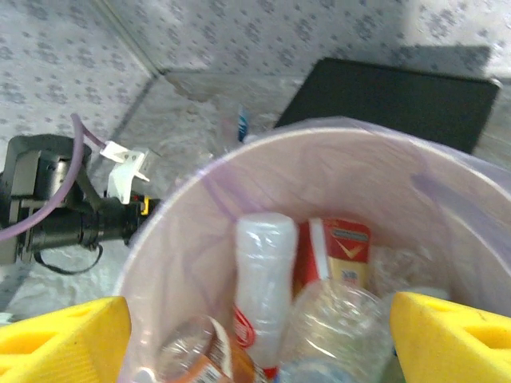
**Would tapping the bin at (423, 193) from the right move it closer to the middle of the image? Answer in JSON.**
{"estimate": "yes"}

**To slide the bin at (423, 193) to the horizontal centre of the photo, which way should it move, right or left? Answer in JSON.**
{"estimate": "left"}

